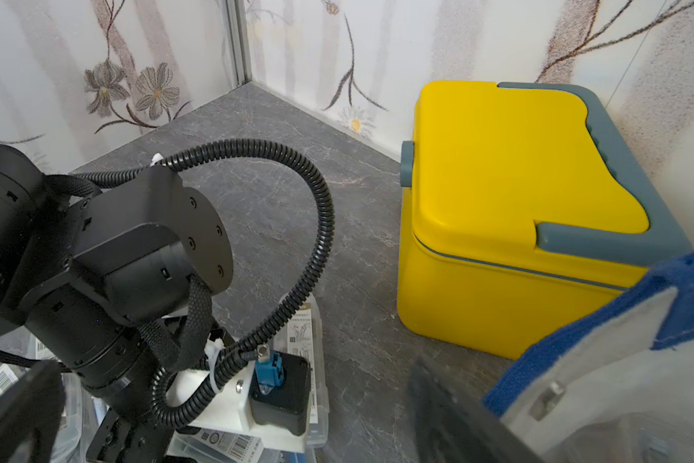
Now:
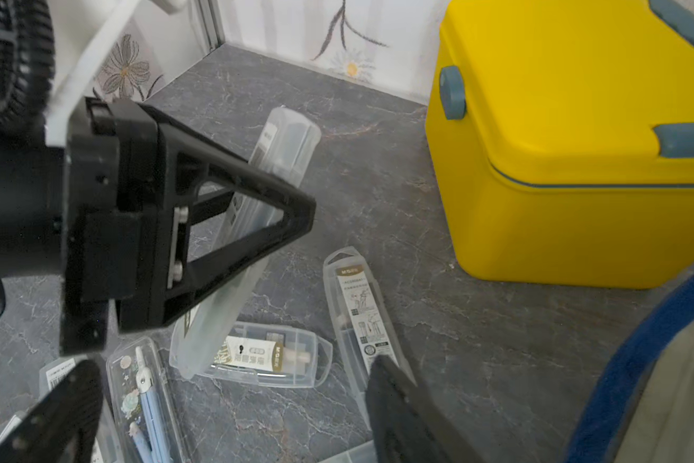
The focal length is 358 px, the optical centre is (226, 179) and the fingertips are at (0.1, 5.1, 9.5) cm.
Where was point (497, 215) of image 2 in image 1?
[418, 276]
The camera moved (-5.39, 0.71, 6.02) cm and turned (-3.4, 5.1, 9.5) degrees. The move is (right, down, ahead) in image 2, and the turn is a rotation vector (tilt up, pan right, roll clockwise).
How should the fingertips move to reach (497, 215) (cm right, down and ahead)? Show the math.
In image 1: (418, 276)
Lens distortion: small
With the camera's turn undone = (418, 276) rotated by (3.4, -5.1, -9.5) degrees = (388, 221)
Disparity in x = 388 - 497 = -109 px
Pixels from centre = 388 - 226 = 162 px
Depth = (focal length * move right - pixels from centre * move ahead) / disparity = (358 * (-5.39) - 162 * 6.02) / (-109) = (-1929.62 - 975.24) / (-109) = -2904.86 / (-109) = 26.7 cm
Right of the camera ≈ 20.2 cm
Down from the camera ≈ 2.5 cm
From the fingertips = (right, down, depth) - fingertips = (20.2, 2.5, 26.7) - (0.1, 5.1, 9.5) = (20.1, -2.6, 17.2) cm
Between the fingers? no
